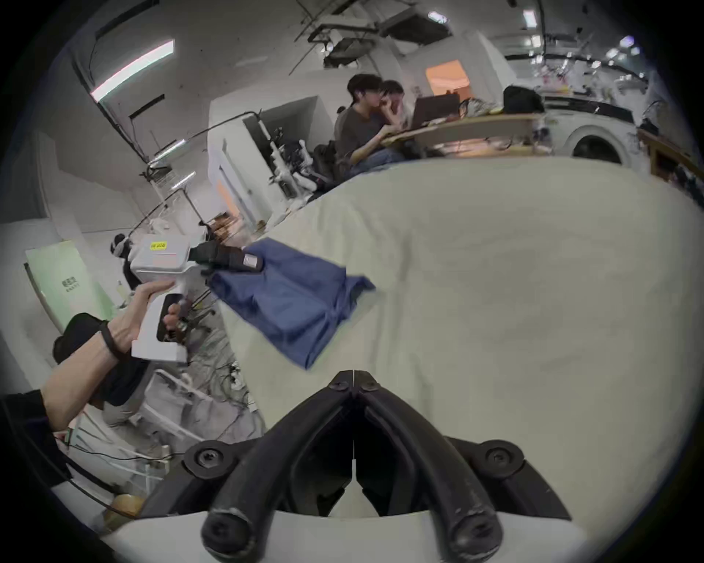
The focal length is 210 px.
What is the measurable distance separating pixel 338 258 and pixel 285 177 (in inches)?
119.22

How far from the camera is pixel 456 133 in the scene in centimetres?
83.9

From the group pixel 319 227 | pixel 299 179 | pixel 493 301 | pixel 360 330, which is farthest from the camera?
pixel 299 179

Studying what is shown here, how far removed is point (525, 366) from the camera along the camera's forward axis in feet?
0.415

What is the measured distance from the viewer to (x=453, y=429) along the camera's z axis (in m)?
0.123

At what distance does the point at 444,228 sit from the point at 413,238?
5.9 centimetres

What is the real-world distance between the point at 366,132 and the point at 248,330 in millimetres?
1408

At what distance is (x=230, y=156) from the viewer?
3.354 meters

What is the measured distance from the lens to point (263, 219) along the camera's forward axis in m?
4.901

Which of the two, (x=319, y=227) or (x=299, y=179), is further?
(x=299, y=179)

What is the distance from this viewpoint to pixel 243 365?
0.981ft

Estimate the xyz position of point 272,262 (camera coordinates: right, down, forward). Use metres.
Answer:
(-0.133, -0.032, 0.333)

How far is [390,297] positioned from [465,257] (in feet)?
0.391

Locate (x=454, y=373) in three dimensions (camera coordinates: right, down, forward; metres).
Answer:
(0.090, 0.081, 0.158)

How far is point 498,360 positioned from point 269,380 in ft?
0.888

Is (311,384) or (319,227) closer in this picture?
(311,384)

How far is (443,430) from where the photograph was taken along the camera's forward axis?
0.412 ft

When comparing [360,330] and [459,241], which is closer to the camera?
[360,330]

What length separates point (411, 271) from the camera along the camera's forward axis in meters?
0.288

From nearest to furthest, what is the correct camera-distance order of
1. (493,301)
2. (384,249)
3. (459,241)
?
(493,301) < (459,241) < (384,249)

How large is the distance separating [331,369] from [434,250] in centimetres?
22.3

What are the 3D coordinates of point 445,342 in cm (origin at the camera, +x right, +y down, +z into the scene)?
(9.1, 6.0, 18.5)

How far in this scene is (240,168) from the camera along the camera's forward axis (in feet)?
11.717
